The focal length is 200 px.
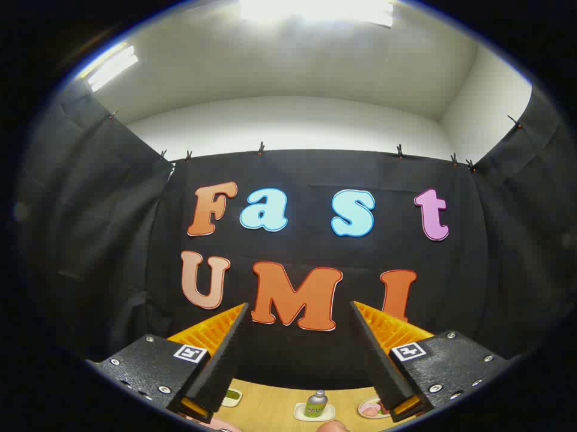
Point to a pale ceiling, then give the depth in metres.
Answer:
[296,78], 1.654 metres

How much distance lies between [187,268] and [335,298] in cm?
69.5

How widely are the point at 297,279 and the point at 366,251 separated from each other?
0.297 m

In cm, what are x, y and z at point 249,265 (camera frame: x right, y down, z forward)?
(-16.2, 23.2, 77.7)

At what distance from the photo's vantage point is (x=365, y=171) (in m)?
0.853

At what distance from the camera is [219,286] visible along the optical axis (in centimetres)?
76.9

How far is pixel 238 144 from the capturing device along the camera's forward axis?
1743mm

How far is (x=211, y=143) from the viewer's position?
70.48 inches

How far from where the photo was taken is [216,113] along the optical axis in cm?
195.8

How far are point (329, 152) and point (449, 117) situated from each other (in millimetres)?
2202

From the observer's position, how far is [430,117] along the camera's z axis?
1779mm

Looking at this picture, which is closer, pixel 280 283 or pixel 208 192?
pixel 280 283

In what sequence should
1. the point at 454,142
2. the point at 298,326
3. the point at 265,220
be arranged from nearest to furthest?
1. the point at 298,326
2. the point at 265,220
3. the point at 454,142

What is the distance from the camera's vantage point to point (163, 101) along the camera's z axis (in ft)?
6.030

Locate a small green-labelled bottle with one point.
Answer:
(317, 403)

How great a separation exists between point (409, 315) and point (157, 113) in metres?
3.631

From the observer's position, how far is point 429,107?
1.622m

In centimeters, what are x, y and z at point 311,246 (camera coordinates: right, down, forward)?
(8.9, 13.5, 75.4)
